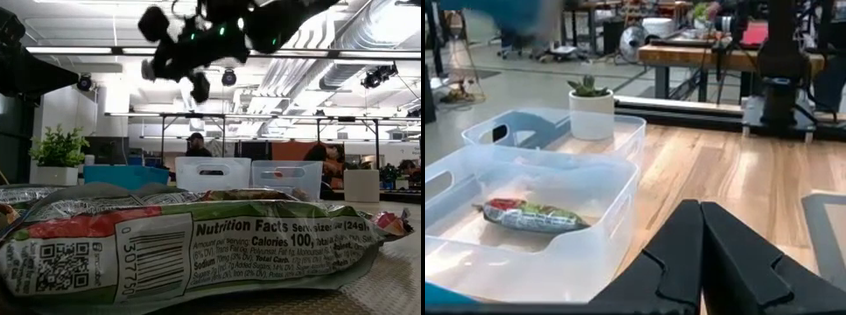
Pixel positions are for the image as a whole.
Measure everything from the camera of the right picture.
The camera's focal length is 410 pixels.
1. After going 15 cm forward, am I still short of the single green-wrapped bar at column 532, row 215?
Yep
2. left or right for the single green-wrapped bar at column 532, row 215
left
